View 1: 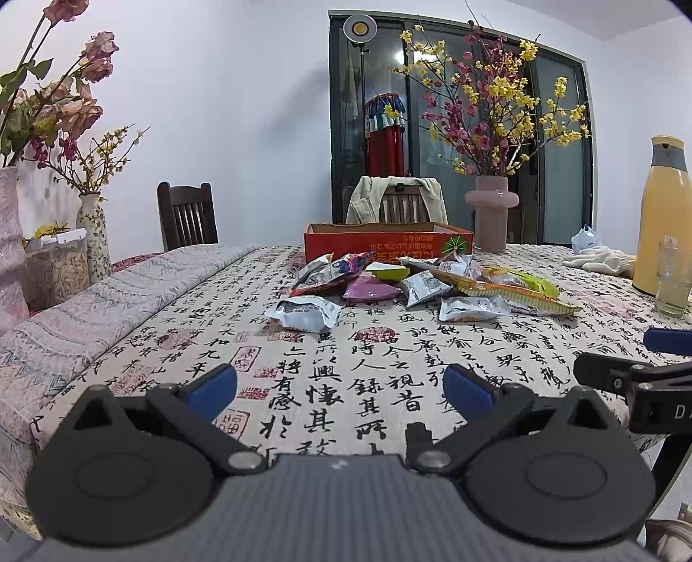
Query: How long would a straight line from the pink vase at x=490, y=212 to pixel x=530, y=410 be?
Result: 76.1 cm.
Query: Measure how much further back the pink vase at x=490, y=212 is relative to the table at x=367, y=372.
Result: 48.4 cm.
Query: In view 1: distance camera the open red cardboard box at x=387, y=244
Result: 57.5 cm.
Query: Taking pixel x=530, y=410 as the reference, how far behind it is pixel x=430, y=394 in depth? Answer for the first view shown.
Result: 13.5 cm.
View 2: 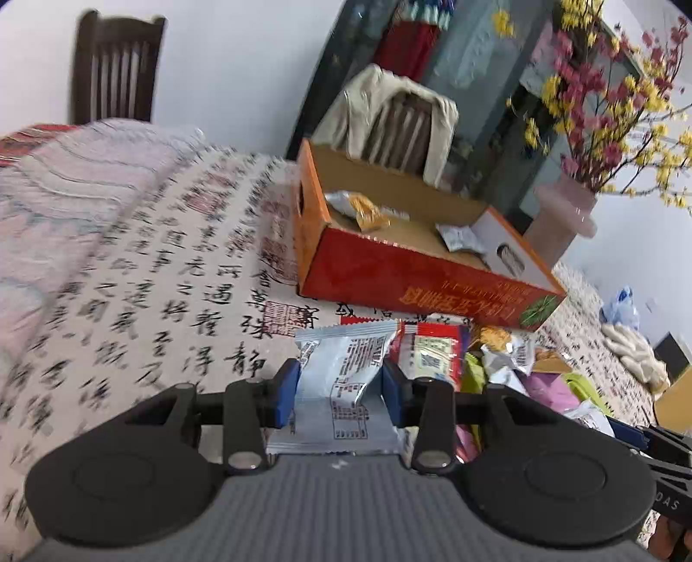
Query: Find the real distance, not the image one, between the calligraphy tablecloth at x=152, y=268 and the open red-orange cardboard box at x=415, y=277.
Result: 21.3 cm.
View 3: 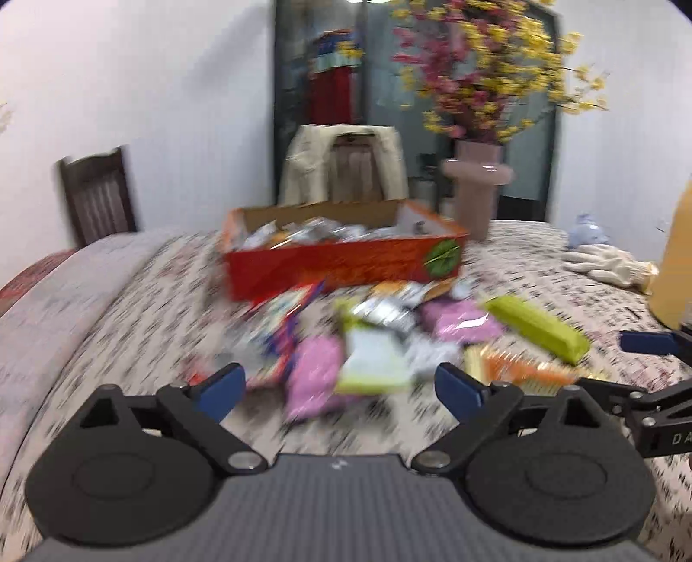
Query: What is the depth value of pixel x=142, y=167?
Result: 124.5 cm.
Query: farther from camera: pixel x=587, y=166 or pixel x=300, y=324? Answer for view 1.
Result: Pixel x=587, y=166.
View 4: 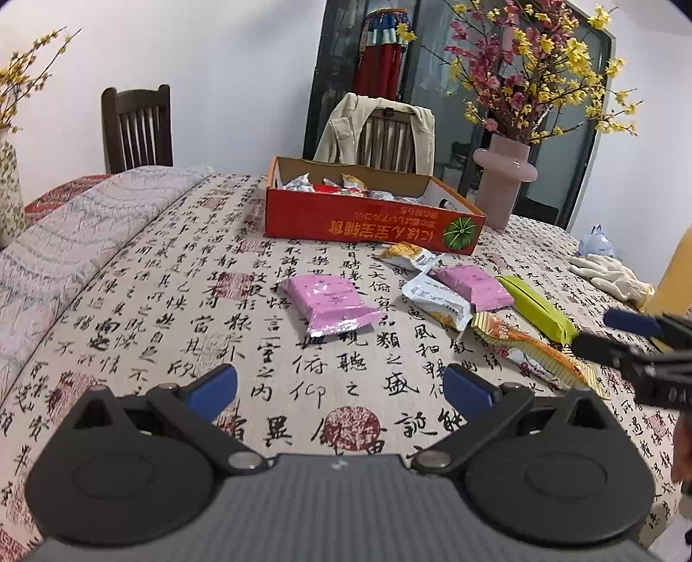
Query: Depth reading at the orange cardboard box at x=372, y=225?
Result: 42.6 cm.
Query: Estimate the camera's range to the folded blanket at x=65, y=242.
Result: 30.5 cm.
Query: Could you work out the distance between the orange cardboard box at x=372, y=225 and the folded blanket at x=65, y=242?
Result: 42.1 cm.
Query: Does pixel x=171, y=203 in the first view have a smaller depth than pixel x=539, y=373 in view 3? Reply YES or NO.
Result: NO.
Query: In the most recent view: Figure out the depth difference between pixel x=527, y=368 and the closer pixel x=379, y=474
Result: 21.6 cm.
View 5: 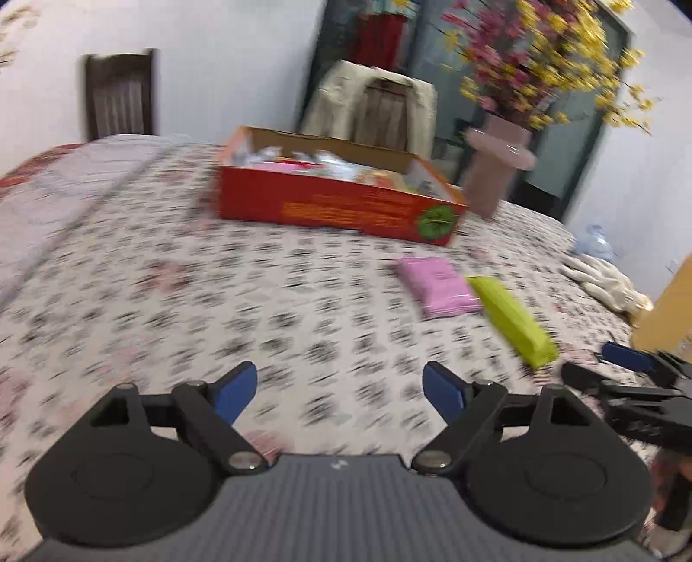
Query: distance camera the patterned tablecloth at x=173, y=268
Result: 28.1 cm.
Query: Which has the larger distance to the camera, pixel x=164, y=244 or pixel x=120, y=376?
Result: Pixel x=164, y=244.
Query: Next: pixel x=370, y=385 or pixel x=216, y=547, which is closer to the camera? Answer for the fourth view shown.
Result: Pixel x=216, y=547.
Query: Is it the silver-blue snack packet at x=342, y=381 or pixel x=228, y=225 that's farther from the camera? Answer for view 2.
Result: Pixel x=228, y=225.
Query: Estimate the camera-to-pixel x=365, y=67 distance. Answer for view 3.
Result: 166.3 cm.
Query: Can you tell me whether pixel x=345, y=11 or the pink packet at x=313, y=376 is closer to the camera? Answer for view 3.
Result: The pink packet at x=313, y=376.
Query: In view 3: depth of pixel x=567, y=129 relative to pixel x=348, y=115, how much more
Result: 63.6 cm.
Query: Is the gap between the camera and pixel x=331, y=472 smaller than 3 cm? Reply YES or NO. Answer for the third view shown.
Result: NO.
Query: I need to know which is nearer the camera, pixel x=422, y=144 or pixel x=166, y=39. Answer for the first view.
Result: Pixel x=166, y=39.
